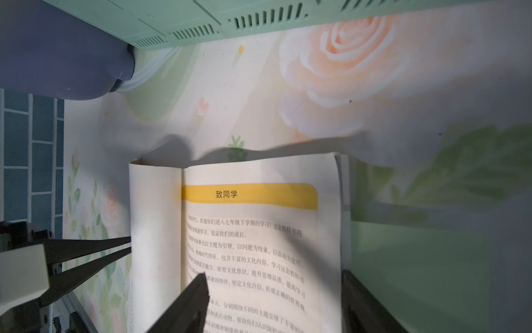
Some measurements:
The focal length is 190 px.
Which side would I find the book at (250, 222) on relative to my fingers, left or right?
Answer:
left
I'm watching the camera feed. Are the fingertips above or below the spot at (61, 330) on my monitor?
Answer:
above
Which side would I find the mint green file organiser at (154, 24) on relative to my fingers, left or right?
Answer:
left
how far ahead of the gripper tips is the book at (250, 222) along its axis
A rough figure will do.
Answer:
approximately 48 mm
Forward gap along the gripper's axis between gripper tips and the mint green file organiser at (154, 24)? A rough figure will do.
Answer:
approximately 138 mm
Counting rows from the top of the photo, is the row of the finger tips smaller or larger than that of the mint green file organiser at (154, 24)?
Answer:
larger
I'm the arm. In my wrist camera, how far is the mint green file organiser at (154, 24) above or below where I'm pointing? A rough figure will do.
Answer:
up: 122 mm
